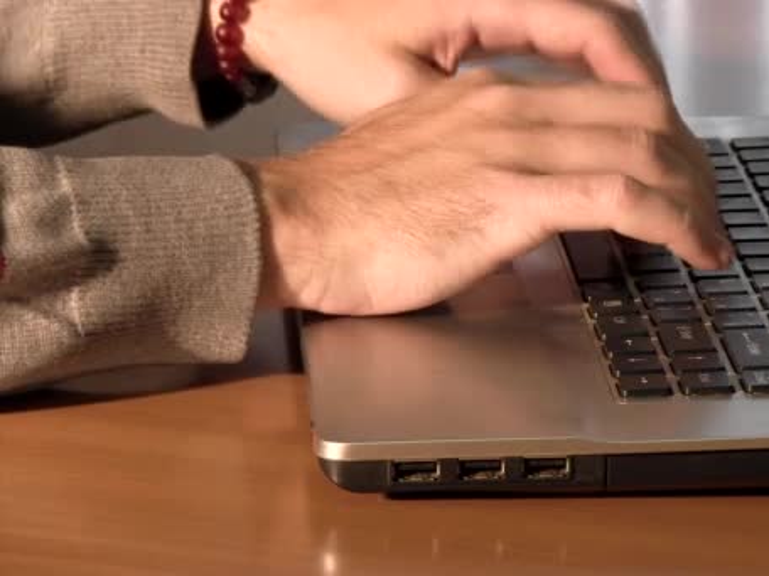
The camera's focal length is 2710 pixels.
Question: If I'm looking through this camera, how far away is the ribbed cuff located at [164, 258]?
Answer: about 32.4in

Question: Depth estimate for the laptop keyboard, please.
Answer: about 33.2in

